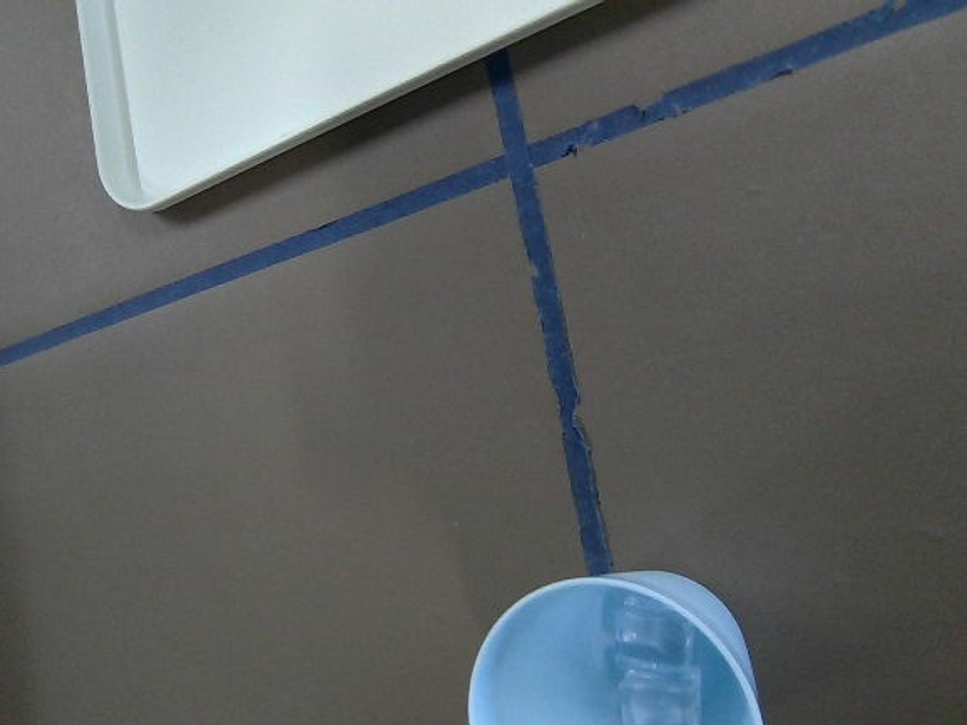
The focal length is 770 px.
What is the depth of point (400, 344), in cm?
32.7
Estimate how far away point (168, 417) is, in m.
0.384
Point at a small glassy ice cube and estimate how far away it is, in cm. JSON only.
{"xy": [658, 699], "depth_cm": 26.0}
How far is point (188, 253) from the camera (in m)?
0.383
